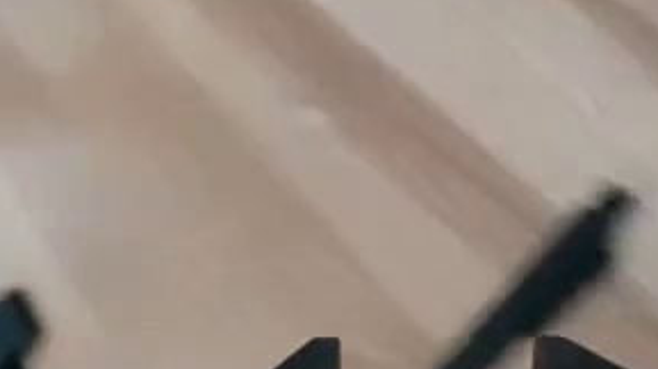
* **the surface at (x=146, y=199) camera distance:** 26 cm
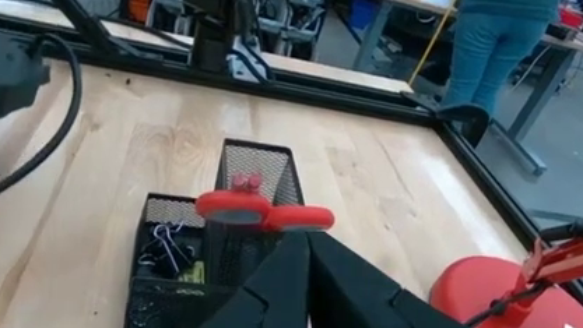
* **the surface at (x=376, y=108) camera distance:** 69 cm
